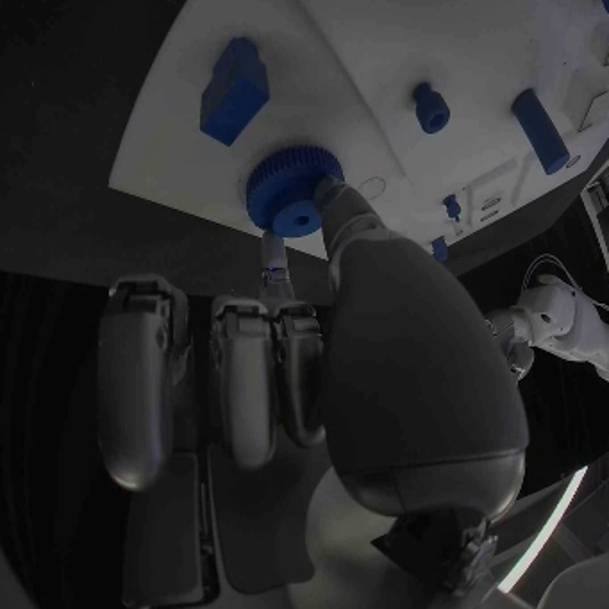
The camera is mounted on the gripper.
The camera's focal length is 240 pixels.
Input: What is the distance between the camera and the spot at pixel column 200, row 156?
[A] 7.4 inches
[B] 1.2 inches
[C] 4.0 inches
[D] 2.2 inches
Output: [C] 4.0 inches
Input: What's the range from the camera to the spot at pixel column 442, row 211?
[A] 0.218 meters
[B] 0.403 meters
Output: [A] 0.218 meters
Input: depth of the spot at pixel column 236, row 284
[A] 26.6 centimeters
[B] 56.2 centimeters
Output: [A] 26.6 centimeters
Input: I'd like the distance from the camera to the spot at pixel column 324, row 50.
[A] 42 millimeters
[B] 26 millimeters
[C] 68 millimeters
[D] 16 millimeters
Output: [C] 68 millimeters
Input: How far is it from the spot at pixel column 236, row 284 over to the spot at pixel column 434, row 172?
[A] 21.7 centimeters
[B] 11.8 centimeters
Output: [A] 21.7 centimeters
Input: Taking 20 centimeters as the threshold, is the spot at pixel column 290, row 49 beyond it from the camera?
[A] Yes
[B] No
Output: [B] No
